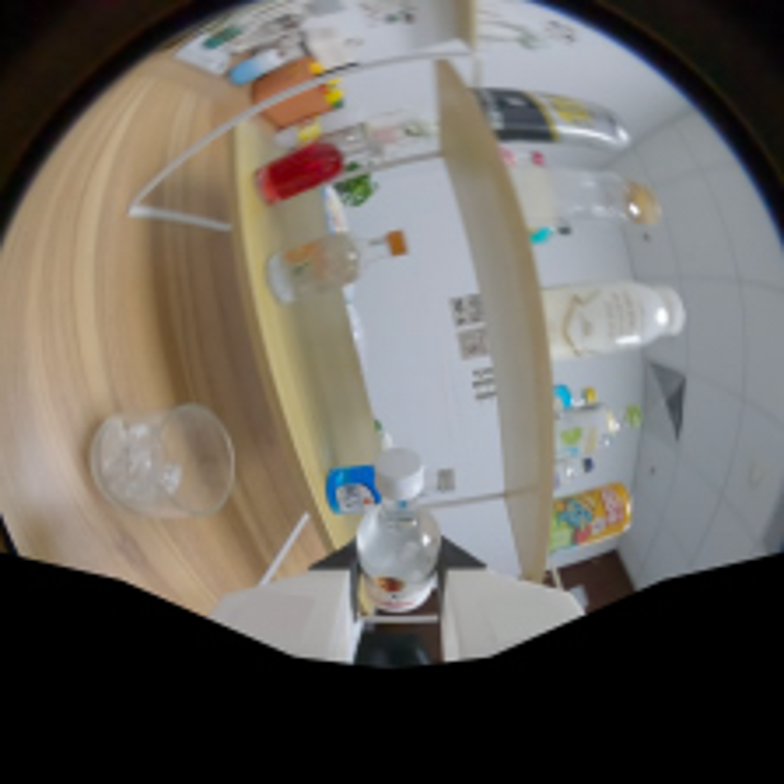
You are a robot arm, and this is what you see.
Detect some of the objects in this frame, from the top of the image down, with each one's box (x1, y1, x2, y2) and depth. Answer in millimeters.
1. red bottle: [256, 144, 343, 203]; 166 mm
2. small clear bottle: [266, 231, 406, 304]; 181 mm
3. white bottle: [542, 280, 686, 360]; 157 mm
4. clear glass cup: [91, 402, 234, 518]; 182 mm
5. blue container: [326, 466, 382, 514]; 224 mm

